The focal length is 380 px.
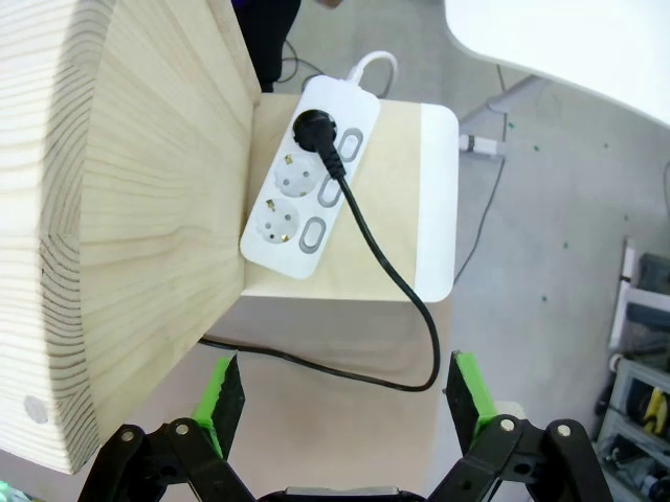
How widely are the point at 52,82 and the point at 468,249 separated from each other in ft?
4.607

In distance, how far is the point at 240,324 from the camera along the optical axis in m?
0.413

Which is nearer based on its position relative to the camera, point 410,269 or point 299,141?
point 299,141

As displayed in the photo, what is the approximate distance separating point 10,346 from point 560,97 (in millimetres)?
1768

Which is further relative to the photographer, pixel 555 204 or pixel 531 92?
pixel 555 204

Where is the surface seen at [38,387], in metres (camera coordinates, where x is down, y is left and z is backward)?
(0.031, 0.072, -0.068)

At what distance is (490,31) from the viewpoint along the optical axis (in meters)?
0.418

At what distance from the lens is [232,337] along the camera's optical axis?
1.357 feet

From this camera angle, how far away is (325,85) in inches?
12.29

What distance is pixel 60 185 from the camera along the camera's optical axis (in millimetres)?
73

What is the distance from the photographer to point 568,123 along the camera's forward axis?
1.327 meters

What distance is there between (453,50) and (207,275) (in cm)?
143.5

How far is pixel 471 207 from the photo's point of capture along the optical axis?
133.8 centimetres

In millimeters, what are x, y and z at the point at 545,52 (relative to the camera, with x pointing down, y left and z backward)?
(-293, -298, -425)

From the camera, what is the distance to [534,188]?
134.2 cm

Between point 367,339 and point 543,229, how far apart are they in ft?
4.075

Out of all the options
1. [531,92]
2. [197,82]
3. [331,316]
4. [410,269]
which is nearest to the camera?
[197,82]

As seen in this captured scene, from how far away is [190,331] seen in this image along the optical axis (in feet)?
0.626

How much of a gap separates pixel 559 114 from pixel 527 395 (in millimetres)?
1199

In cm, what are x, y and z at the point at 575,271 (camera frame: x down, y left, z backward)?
(5.0, -100.7, -138.3)

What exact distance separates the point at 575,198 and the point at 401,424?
1377 millimetres

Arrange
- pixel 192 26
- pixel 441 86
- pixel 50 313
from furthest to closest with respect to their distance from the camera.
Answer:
pixel 441 86 → pixel 192 26 → pixel 50 313

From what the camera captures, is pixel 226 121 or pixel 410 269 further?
pixel 410 269
